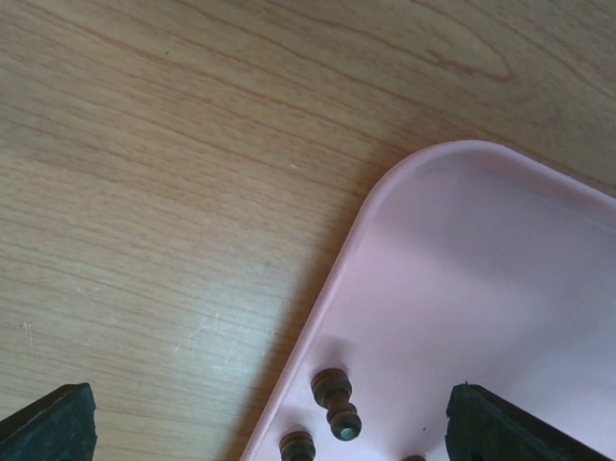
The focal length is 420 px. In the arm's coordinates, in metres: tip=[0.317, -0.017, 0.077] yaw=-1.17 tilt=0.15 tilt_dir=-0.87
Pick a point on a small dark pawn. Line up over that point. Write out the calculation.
Small dark pawn: pixel (331, 386)
Where the gripper would land: (247, 285)
Error right in the image ≈ 0.031 m
Error up in the image ≈ -0.040 m
Image right, in the arm's axes = (cos(yaw), sin(yaw)) = (cos(-1.17), sin(-1.17)) = (0.390, -0.921)
Image up, in the arm's axes = (-sin(yaw), cos(yaw)) = (0.921, 0.390)
Move = error right × image right + error up × image up = 0.031 × (0.390, -0.921) + (-0.040) × (0.921, 0.390) = (-0.025, -0.044) m
Goal = tip + move = (0.317, -0.017) + (-0.025, -0.044) = (0.292, -0.061) m
Length of the move = √((-0.025)² + (-0.044)²) = 0.051 m
Lined up before moving (within 0.02 m)? 0.051 ≥ 0.02, so no
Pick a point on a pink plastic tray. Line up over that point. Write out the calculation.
Pink plastic tray: pixel (473, 273)
Where the gripper would land: (247, 285)
Error right in the image ≈ 0.087 m
Error up in the image ≈ 0.001 m
Image right, in the arm's axes = (cos(yaw), sin(yaw)) = (cos(-1.17), sin(-1.17)) = (0.390, -0.921)
Image up, in the arm's axes = (-sin(yaw), cos(yaw)) = (0.921, 0.390)
Move = error right × image right + error up × image up = 0.087 × (0.390, -0.921) + 0.001 × (0.921, 0.390) = (0.035, -0.080) m
Goal = tip + move = (0.317, -0.017) + (0.035, -0.080) = (0.352, -0.097) m
Length of the move = √(0.035² + (-0.080)²) = 0.087 m
Lined up before moving (within 0.02 m)? 0.087 ≥ 0.02, so no
